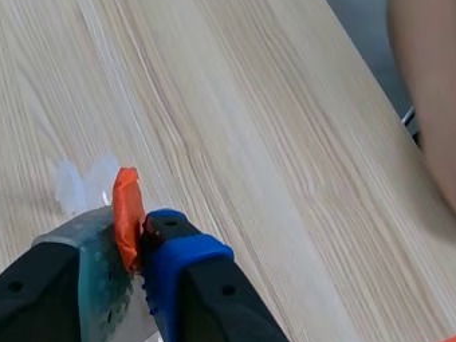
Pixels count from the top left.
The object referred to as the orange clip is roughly 0.024 m long.
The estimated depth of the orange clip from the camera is 0.119 m.
